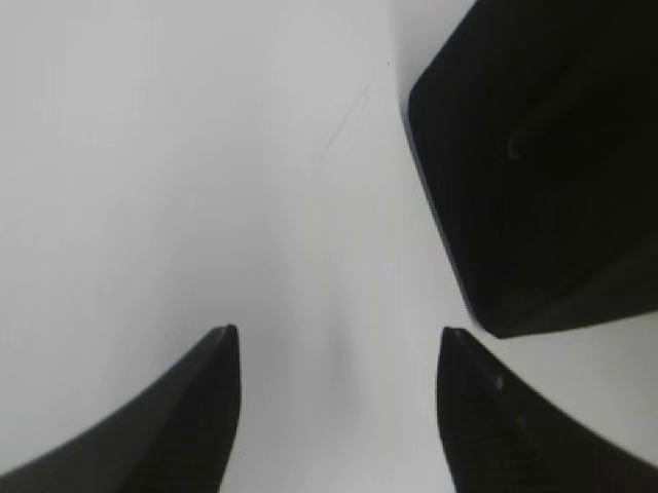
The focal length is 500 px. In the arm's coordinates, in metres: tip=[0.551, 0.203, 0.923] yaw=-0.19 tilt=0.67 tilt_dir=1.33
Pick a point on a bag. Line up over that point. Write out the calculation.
Bag: at (546, 175)
Where the gripper would land: (322, 383)
Error right in the picture ≈ 0.082 m
Error up in the picture ≈ 0.077 m
Picture right, in the arm's axes = (cos(yaw), sin(yaw)) = (cos(-0.19), sin(-0.19)) = (0.982, -0.189)
Picture up, in the arm's axes = (-sin(yaw), cos(yaw)) = (0.189, 0.982)
Move = error right × picture right + error up × picture up = 0.082 × (0.982, -0.189) + 0.077 × (0.189, 0.982) = (0.095, 0.060) m
New position = tip + move = (0.551, 0.203) + (0.095, 0.060) = (0.646, 0.263) m
Length of the move = √(0.095² + 0.060²) = 0.112 m
Lined up before moving (within 0.02 m)? 0.112 ≥ 0.02, so no
